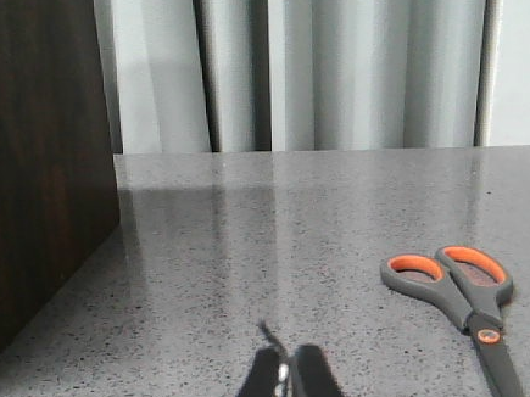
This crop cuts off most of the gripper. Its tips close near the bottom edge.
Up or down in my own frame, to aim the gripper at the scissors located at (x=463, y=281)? To aim directly at the scissors located at (x=463, y=281), the end effector must shift, in its own frame, down.
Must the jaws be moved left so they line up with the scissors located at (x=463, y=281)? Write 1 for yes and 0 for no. 0
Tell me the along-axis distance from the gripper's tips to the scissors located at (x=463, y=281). Along where the gripper points, the separation between its tips and the scissors located at (x=463, y=281) is 0.230m.
